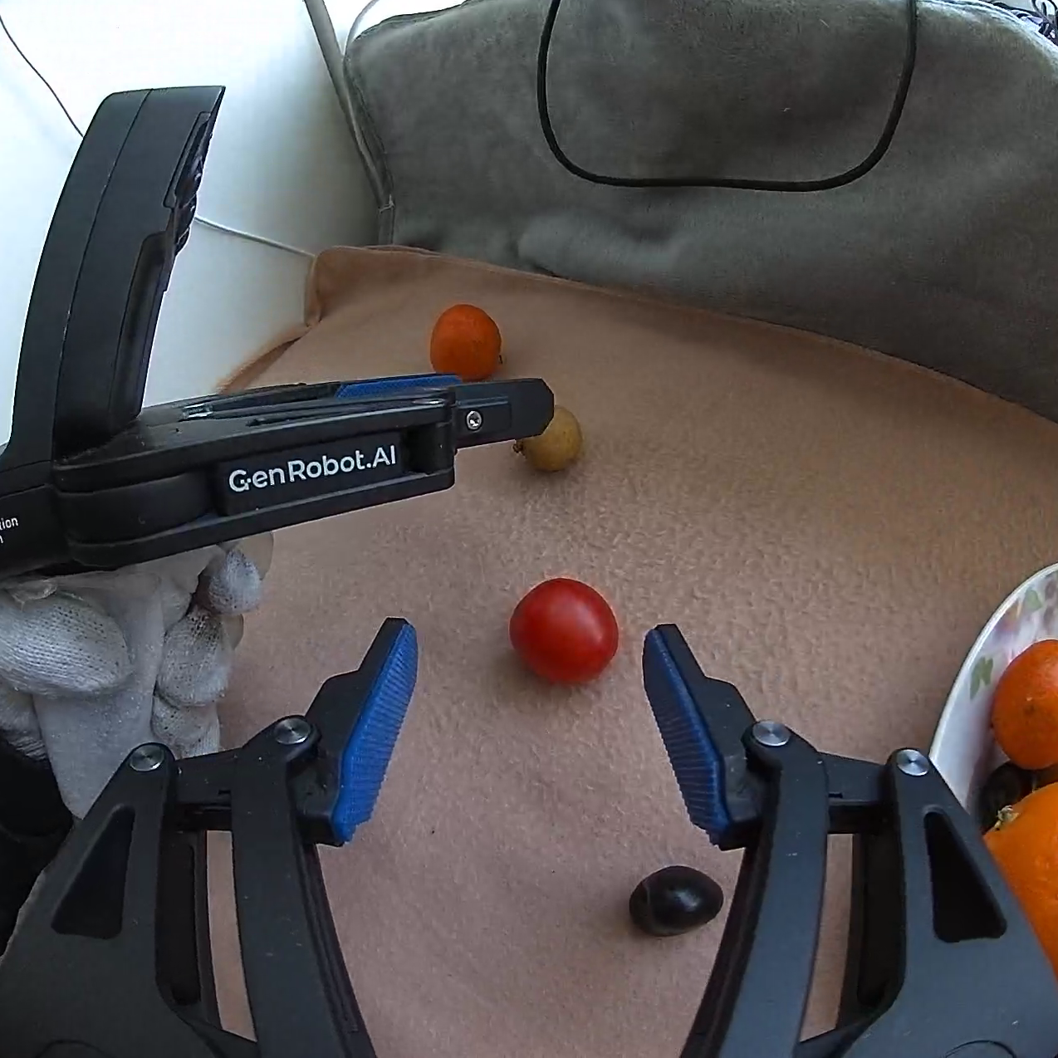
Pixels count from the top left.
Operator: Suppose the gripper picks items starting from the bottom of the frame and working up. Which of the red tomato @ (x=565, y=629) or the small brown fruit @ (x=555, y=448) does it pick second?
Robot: the small brown fruit
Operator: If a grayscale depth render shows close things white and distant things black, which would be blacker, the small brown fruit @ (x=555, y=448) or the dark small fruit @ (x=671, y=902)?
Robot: the small brown fruit
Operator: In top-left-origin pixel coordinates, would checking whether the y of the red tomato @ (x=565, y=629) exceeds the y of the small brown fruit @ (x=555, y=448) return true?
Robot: yes
